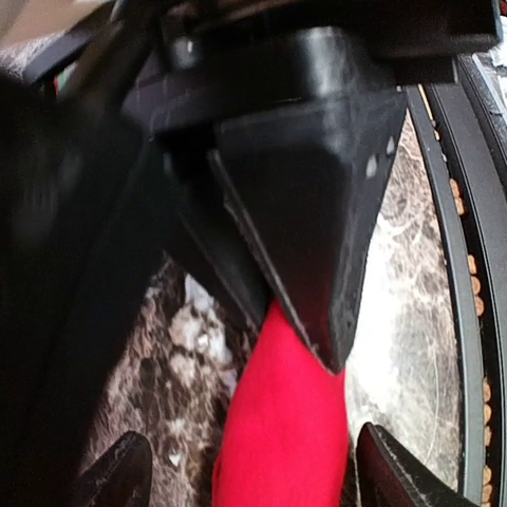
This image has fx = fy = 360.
Operator: lateral offset of the red sock at [283, 454] from the gripper fingers, in centimeters?
Robot: right: 0.7 centimeters
Operator: Find the distance between the red sock at [283, 454] and the camera. In centimeters, please.
Robot: about 7.7 centimeters
